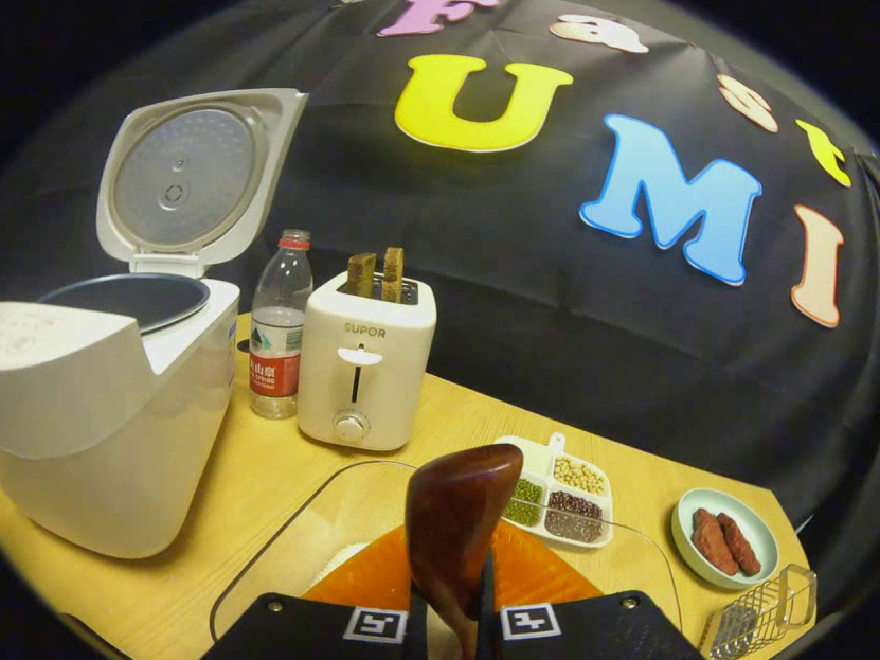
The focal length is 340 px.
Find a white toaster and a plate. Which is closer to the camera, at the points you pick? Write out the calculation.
White toaster: pixel (369, 335), depth ≈ 27.0 cm
Plate: pixel (707, 499), depth ≈ 35.5 cm
Comparison: 27.0 < 35.5
Answer: white toaster
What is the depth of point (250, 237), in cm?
26.4
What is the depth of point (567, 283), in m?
0.534
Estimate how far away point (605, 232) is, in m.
0.487
